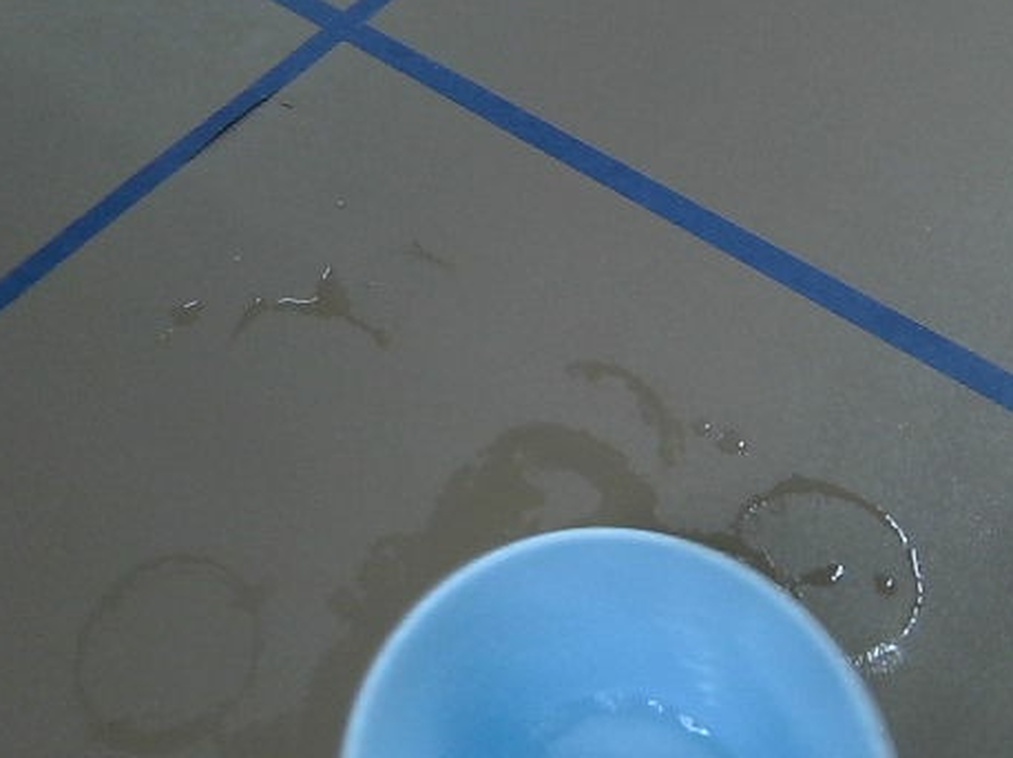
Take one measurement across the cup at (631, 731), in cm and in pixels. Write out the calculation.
True size ≈ 8.3 cm
Edges: (348, 731), (885, 731)
Apparent size = 885 − 348 = 537 px
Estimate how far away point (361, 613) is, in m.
0.242
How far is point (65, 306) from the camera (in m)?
0.294
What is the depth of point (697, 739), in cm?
20.7
